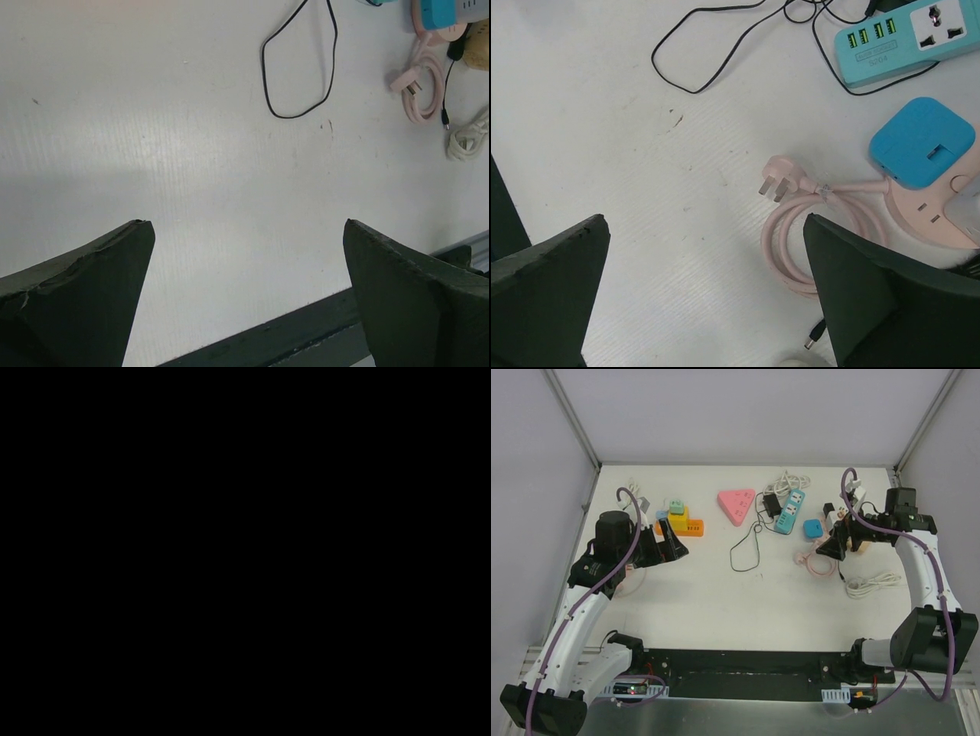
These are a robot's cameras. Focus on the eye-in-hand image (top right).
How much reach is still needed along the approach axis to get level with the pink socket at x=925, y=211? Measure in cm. approx. 7.1 cm
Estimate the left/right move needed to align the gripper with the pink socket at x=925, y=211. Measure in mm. right: 174 mm
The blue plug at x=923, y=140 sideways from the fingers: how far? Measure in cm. right: 16.7 cm
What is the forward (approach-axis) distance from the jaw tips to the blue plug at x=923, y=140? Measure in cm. approx. 11.0 cm
